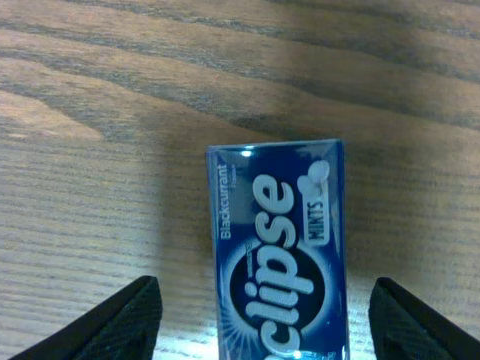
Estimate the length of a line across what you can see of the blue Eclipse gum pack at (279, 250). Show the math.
Real size ≈ 3.6 cm
Edges: (214, 253), (344, 249)
Size in pixels = √((344 - 214)² + (253 - 249)²) = 130 px
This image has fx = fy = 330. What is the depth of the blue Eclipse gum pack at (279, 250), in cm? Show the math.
Depth = focal length · real size / size in pixels = 330 · 3.6 / 130 = 9.1 cm
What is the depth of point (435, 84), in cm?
10.7
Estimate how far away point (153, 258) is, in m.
0.12
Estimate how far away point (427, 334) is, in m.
0.06
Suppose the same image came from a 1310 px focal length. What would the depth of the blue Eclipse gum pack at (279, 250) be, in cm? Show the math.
Depth = focal length · real size / size in pixels = 1310 · 3.6 / 130 = 36.3 cm
